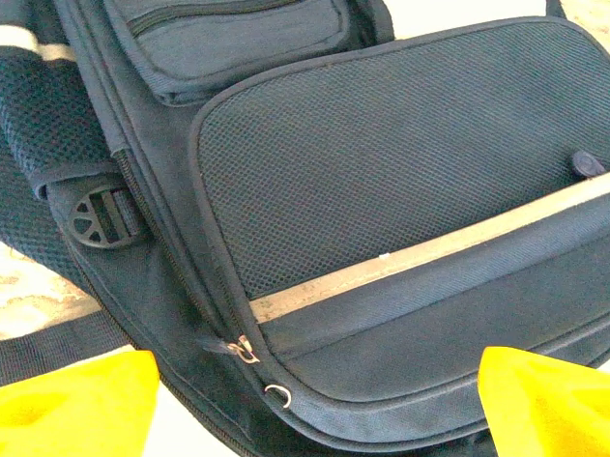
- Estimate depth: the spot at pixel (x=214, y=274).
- 17.6 cm
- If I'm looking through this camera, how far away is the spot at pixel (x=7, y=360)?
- 20.1 cm
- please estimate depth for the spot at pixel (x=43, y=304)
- 21.4 cm
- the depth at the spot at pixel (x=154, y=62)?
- 17.9 cm
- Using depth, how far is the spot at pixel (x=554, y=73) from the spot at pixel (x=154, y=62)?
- 21.3 cm
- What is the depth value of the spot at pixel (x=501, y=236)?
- 17.1 cm
